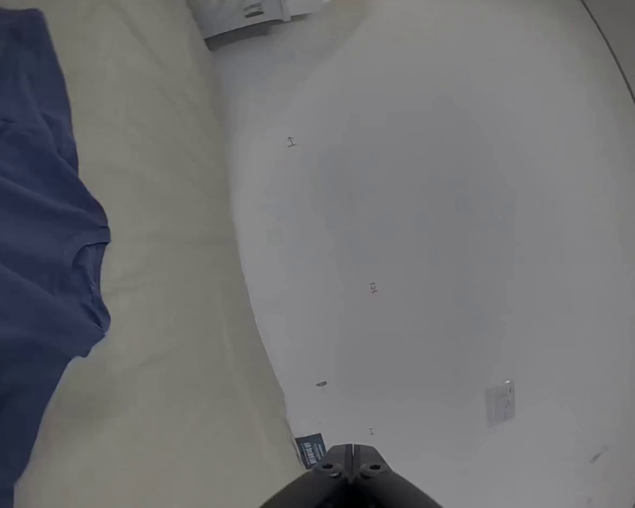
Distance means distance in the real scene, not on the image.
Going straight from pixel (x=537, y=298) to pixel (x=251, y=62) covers 169.2 cm.
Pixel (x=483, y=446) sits 109.9 cm from the camera.
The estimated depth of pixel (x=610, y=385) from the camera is 108.8 cm.
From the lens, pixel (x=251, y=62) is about 123.3 cm away.
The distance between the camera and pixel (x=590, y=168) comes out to 116.8 cm.
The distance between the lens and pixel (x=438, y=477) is 109.5 cm.
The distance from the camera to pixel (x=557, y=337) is 112.0 cm.
